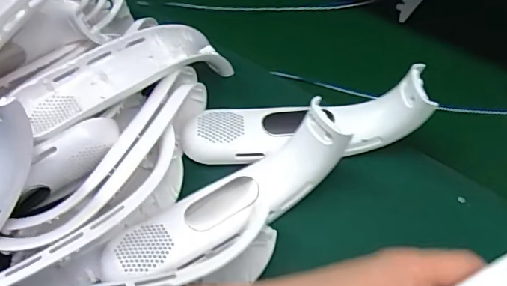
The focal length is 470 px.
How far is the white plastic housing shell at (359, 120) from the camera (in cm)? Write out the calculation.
Edges: (183, 152), (429, 97)
Actual size ≈ 20.5 cm
Size in pixels = sqrt((429 - 183)^2 + (152 - 97)^2) = 252 px
Distance from the camera = focal length * actual size / size in pixels = 470 * 20.5 / 252 = 38.2 cm
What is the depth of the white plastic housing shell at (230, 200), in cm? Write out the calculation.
Edges: (96, 285), (332, 120)
Actual size ≈ 20.9 cm
Size in pixels = sqrt((332 - 96)^2 + (285 - 120)^2) = 288 px
Distance from the camera = focal length * actual size / size in pixels = 470 * 20.9 / 288 = 34.1 cm
